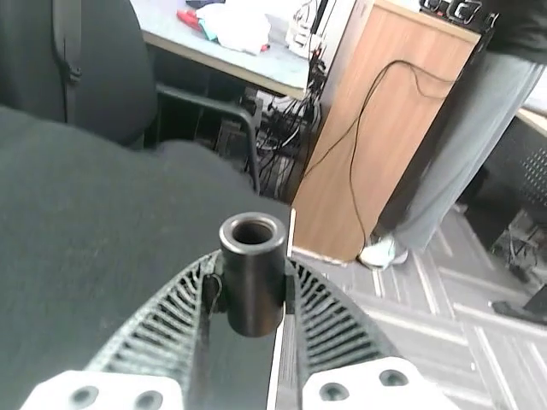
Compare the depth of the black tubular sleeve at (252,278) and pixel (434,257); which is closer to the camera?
the black tubular sleeve at (252,278)
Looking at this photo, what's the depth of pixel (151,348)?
8.8cm
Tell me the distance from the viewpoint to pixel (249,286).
11.4cm
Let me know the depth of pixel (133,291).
29.6cm
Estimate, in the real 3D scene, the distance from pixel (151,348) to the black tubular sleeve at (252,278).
3.4cm
